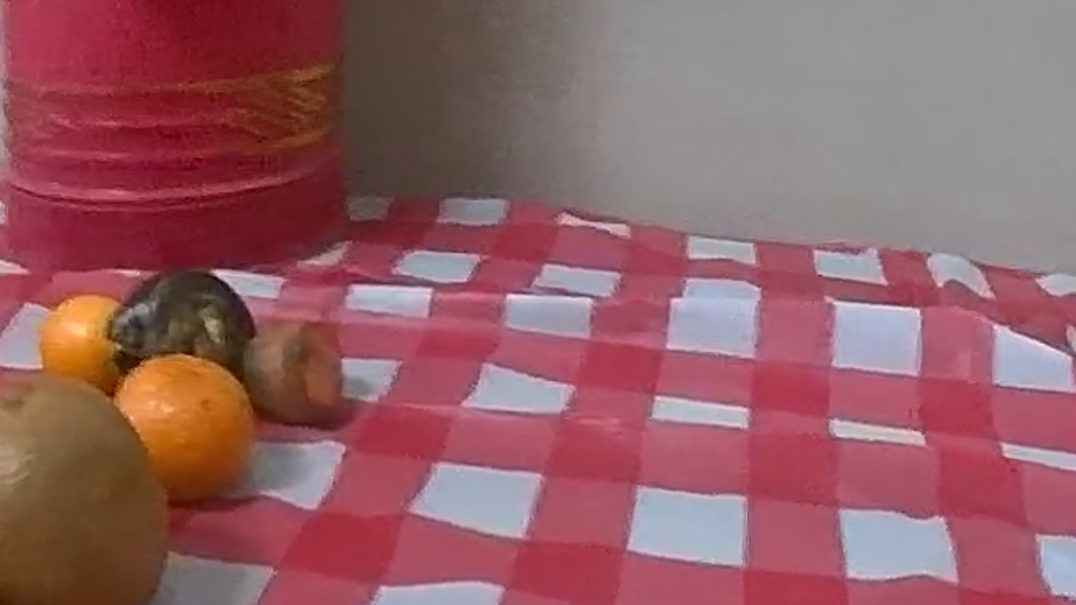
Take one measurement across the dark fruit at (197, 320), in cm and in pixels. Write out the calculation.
Physical size ≈ 4.2 cm
Endpoints: (113, 314), (254, 325)
Size in pixels = √((254 - 113)² + (325 - 314)²) = 141 px
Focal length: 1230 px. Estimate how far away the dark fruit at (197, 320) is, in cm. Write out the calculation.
Depth = focal length × physical size / size in pixels = 1230 × 4.2 / 141 = 36.6 cm
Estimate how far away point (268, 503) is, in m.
0.32
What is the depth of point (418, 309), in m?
0.42
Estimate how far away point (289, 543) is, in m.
0.30
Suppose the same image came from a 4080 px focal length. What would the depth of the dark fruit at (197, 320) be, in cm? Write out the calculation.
Depth = focal length × physical size / size in pixels = 4080 × 4.2 / 141 = 121.5 cm
